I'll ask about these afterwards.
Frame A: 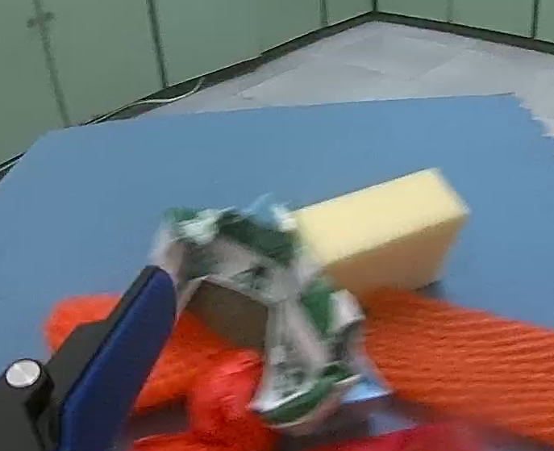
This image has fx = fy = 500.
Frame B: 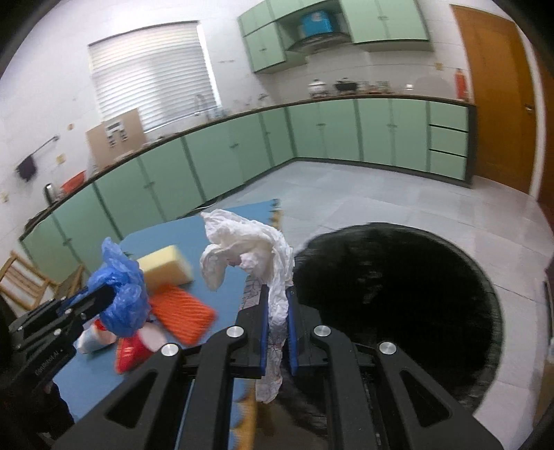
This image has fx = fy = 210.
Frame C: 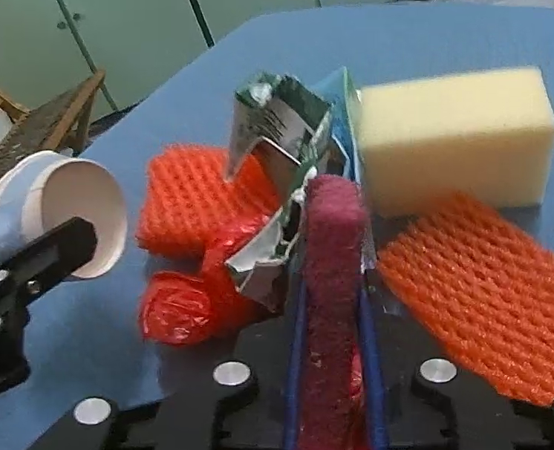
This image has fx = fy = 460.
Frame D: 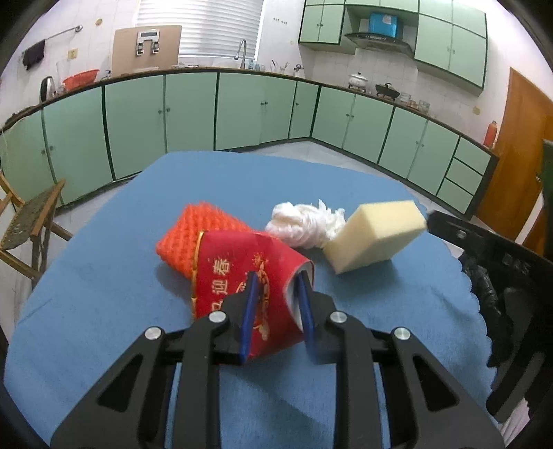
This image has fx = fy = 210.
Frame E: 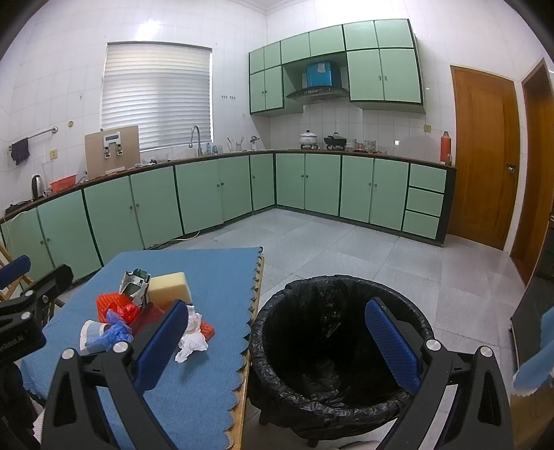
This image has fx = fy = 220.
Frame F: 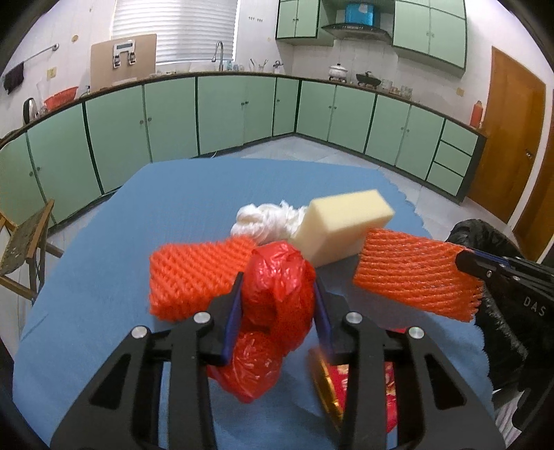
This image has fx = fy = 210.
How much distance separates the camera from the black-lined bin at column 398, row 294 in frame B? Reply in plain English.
From the lens, the black-lined bin at column 398, row 294 in frame B is about 35.4 cm away.
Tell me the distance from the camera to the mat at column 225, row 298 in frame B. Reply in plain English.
In camera coordinates, the mat at column 225, row 298 in frame B has a depth of 31.9 cm.
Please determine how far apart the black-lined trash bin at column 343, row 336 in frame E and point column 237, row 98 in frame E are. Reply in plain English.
The black-lined trash bin at column 343, row 336 in frame E and point column 237, row 98 in frame E sit about 319.5 cm from each other.
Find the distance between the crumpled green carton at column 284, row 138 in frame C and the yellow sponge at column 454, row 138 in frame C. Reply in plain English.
The distance separating the crumpled green carton at column 284, row 138 in frame C and the yellow sponge at column 454, row 138 in frame C is roughly 7.9 cm.
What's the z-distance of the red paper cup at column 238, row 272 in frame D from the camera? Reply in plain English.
Measured from the camera, the red paper cup at column 238, row 272 in frame D is 12.9 cm away.
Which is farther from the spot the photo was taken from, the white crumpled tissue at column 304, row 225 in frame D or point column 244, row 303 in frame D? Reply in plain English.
When the white crumpled tissue at column 304, row 225 in frame D and point column 244, row 303 in frame D are compared by camera distance, the farther is the white crumpled tissue at column 304, row 225 in frame D.
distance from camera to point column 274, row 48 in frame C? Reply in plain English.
The depth of point column 274, row 48 in frame C is 47.8 cm.
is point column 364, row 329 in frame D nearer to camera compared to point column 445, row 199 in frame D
yes
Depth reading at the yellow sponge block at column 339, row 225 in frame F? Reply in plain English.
The scene depth at the yellow sponge block at column 339, row 225 in frame F is 16.9 cm.
